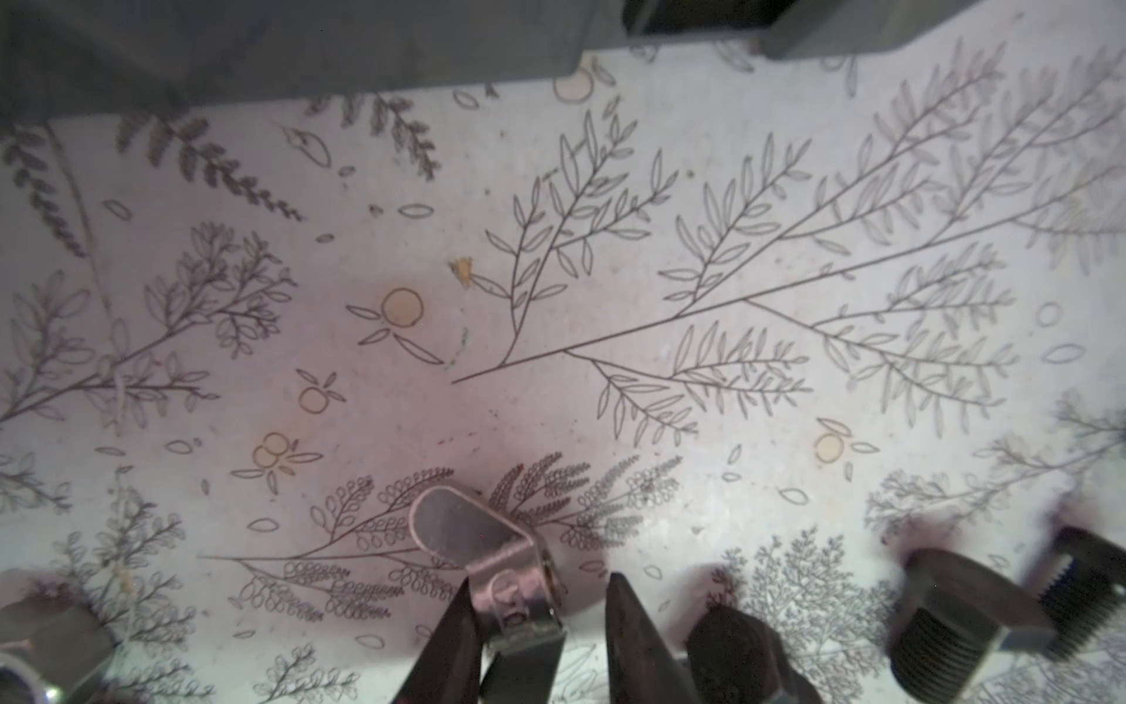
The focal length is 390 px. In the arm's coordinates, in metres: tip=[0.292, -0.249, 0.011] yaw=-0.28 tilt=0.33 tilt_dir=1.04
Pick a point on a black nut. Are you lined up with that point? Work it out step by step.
Black nut: at (731, 640)
Where the gripper would land: (543, 597)
Error right in the image ≈ 0.045 m
Error up in the image ≈ -0.010 m
Image right, in the arm's axes = (cos(yaw), sin(yaw)) = (cos(-0.28), sin(-0.28)) = (0.961, -0.276)
Image up, in the arm's axes = (-sin(yaw), cos(yaw)) = (0.276, 0.961)
Move = error right × image right + error up × image up = 0.045 × (0.961, -0.276) + (-0.010) × (0.276, 0.961) = (0.040, -0.022) m
Goal = tip + move = (0.292, -0.249) + (0.040, -0.022) = (0.332, -0.271) m
Distance to move = √(0.040² + (-0.022)²) = 0.046 m
Lined up (within 0.02 m)? 0.046 ≥ 0.02, so no
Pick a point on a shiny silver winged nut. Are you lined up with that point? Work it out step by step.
Shiny silver winged nut: at (481, 543)
Where the gripper would land: (543, 597)
Error right in the image ≈ -0.014 m
Error up in the image ≈ 0.015 m
Image right, in the arm's axes = (cos(yaw), sin(yaw)) = (cos(-0.28), sin(-0.28)) = (0.961, -0.276)
Image up, in the arm's axes = (-sin(yaw), cos(yaw)) = (0.276, 0.961)
Move = error right × image right + error up × image up = -0.014 × (0.961, -0.276) + 0.015 × (0.276, 0.961) = (-0.009, 0.018) m
Goal = tip + move = (0.292, -0.249) + (-0.009, 0.018) = (0.283, -0.231) m
Distance to move = √((-0.009)² + 0.018²) = 0.02012 m
Lined up (within 0.02 m)? 0.02012 ≥ 0.02, so no
